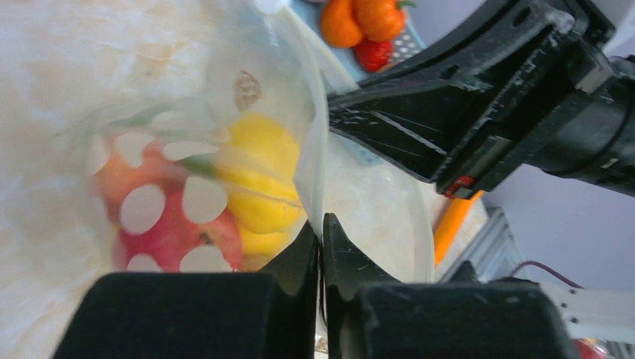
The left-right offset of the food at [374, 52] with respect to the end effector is 0.078 metres right.
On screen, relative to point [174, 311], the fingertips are higher.
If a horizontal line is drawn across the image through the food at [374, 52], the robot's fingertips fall below it.
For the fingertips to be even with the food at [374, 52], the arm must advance 0.390 metres.
